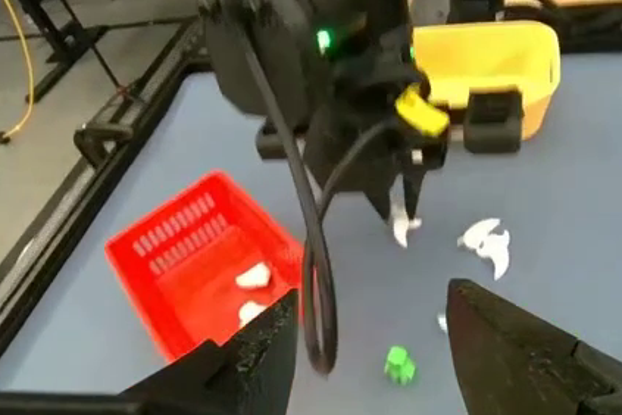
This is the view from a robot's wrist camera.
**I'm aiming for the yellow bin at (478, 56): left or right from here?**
The lateral correction needed for the yellow bin at (478, 56) is to the right.

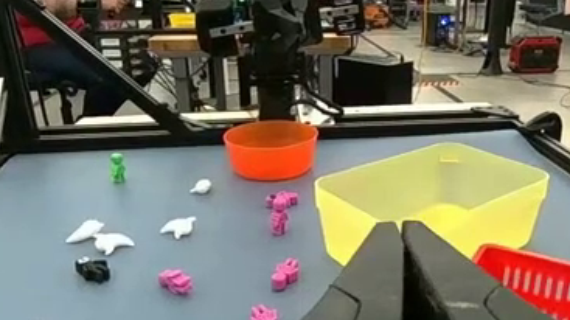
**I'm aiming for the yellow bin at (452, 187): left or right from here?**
The lateral correction needed for the yellow bin at (452, 187) is to the right.

